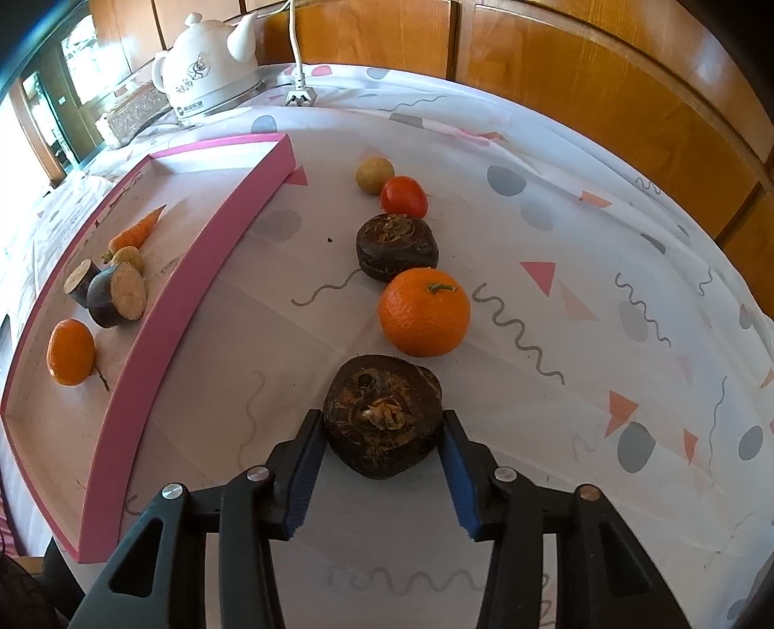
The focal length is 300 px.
Prompt: Estimate the dark wrinkled fruit at 382,402's real width, not how big it looks in the image.
(A) 87 millimetres (B) 21 millimetres (C) 43 millimetres
Response: (C) 43 millimetres

Prompt: Work out how far the dark wrinkled fruit at 382,402 is from the camera's viewpoint.
(A) 102 millimetres (B) 204 millimetres
Response: (A) 102 millimetres

Prompt: Estimate the camera's range to the small pale round fruit at 375,171.
(A) 115 millimetres (B) 251 millimetres (C) 372 millimetres (D) 170 millimetres
Response: (D) 170 millimetres

Prompt: Tell me how far into the scene the red tomato at 401,195 sits, measured from the camera.
(A) 156 millimetres (B) 554 millimetres (C) 294 millimetres
Response: (A) 156 millimetres

Prompt: distance from the red tomato at 401,195 to the short orange carrot at 133,236?
(A) 391 millimetres (B) 195 millimetres
Response: (B) 195 millimetres

